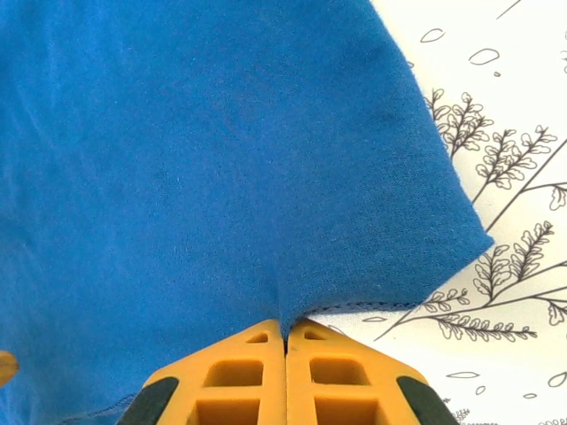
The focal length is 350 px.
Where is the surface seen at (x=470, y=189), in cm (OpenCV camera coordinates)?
(5.4, -0.6, 10.0)

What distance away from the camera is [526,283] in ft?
0.319

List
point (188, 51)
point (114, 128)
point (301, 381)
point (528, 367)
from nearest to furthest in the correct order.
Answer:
point (301, 381) < point (528, 367) < point (188, 51) < point (114, 128)

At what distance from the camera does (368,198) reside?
10.7 cm

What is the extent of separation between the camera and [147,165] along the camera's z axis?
15.0 centimetres

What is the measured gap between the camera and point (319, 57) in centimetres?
10.9

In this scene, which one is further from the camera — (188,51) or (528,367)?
(188,51)

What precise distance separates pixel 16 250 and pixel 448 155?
23.2 centimetres

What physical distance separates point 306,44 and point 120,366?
0.171m

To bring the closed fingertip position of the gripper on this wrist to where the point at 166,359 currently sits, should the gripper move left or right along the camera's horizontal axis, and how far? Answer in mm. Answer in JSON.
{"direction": "left", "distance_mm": 54}

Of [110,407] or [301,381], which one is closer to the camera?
[301,381]

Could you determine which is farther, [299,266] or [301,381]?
[299,266]

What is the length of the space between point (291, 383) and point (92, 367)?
0.170 metres

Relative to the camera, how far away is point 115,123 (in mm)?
154

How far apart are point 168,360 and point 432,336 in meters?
0.113

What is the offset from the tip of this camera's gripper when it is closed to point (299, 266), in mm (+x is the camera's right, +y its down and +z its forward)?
(4, -16, 24)

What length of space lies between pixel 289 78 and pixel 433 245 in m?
0.070

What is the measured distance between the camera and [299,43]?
0.366 ft

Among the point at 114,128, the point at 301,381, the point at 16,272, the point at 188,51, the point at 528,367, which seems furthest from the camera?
the point at 16,272

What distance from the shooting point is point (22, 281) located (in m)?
0.205

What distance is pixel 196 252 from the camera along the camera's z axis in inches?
5.65

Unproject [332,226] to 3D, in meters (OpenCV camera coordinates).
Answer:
(0.016, 0.005, 0.113)

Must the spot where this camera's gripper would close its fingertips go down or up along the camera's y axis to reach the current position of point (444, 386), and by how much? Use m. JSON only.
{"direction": "down", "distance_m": 0.022}

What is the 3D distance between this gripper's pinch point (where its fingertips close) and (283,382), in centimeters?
3.1

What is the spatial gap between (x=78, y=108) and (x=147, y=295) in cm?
9.3

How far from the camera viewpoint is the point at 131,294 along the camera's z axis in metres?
0.165

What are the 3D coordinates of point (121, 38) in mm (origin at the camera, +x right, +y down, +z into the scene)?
(-68, -72, 144)
